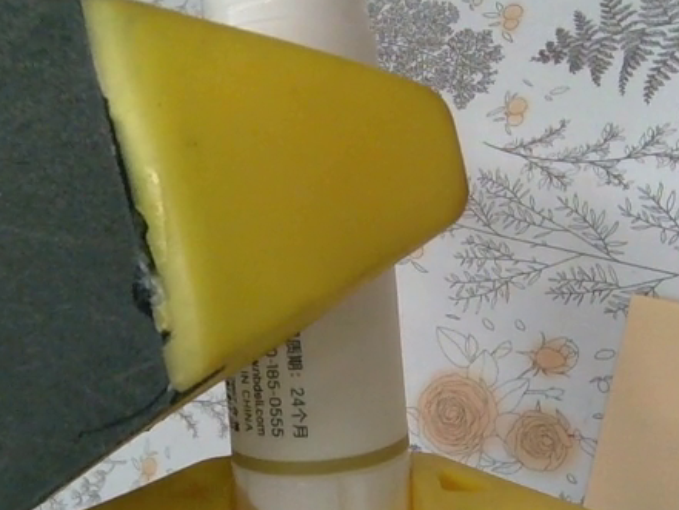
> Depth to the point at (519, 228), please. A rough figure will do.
0.31 meters
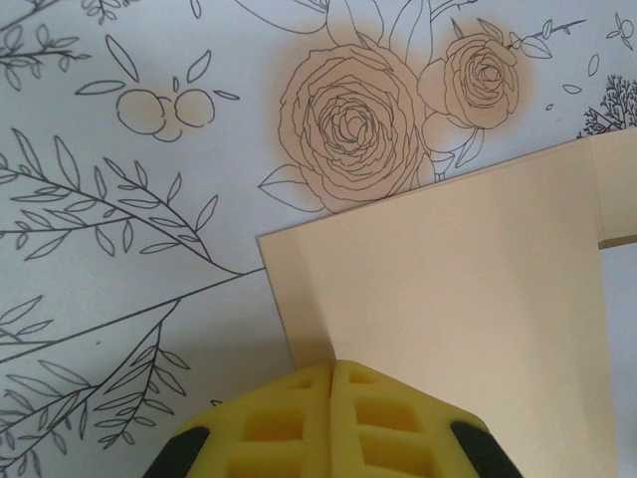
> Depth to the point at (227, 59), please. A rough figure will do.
0.08 meters
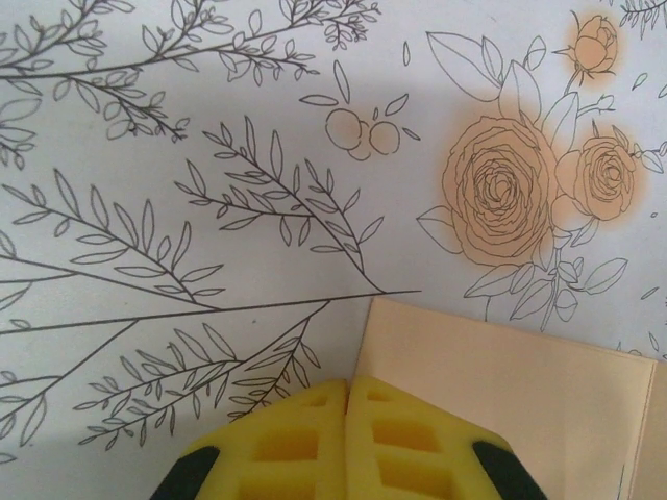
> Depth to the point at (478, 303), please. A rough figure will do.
0.11 meters
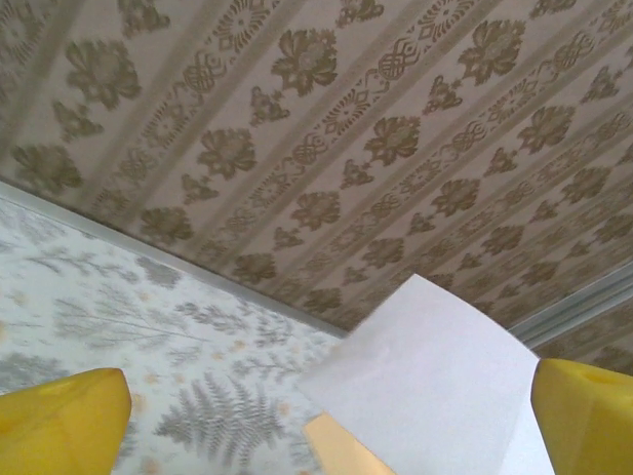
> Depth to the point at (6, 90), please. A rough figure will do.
0.38 meters
